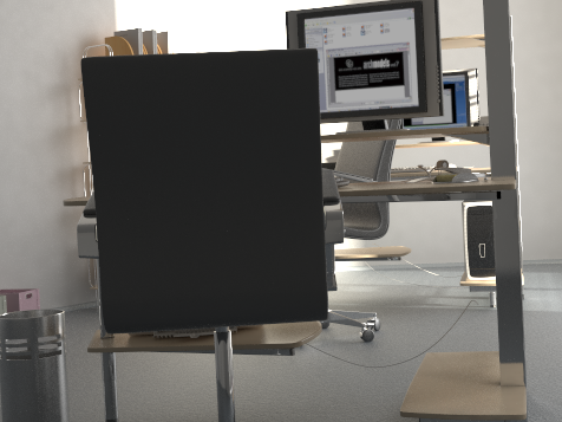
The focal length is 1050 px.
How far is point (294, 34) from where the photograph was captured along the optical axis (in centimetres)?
342

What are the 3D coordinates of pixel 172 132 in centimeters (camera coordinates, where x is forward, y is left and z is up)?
(222, 23, 16)

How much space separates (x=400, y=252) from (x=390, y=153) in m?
1.30

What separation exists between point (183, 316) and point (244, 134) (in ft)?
1.37

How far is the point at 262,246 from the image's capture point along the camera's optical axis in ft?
7.48

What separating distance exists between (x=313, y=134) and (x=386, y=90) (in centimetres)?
111

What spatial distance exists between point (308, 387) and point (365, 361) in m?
0.49

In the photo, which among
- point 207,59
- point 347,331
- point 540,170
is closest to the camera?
point 207,59

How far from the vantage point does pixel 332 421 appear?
3281mm

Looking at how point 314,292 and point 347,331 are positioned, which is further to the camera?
point 347,331

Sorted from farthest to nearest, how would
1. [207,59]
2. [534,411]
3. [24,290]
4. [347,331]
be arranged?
[24,290]
[347,331]
[534,411]
[207,59]

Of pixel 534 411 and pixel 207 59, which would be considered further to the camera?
pixel 534 411

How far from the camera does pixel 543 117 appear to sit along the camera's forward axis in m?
7.44

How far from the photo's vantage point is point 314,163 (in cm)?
225

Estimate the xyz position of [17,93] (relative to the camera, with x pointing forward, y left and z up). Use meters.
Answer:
(6.16, 1.51, 0.67)

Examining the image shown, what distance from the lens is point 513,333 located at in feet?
9.78

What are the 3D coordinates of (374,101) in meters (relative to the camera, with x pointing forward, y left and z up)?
(3.30, -0.30, 0.35)

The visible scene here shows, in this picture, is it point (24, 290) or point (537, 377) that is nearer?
point (537, 377)

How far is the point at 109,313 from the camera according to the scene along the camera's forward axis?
2.29 metres

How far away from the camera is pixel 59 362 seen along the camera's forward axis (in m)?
3.41

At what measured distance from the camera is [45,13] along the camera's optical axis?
20.7ft

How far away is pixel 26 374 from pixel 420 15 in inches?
65.3

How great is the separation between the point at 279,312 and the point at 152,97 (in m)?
0.54
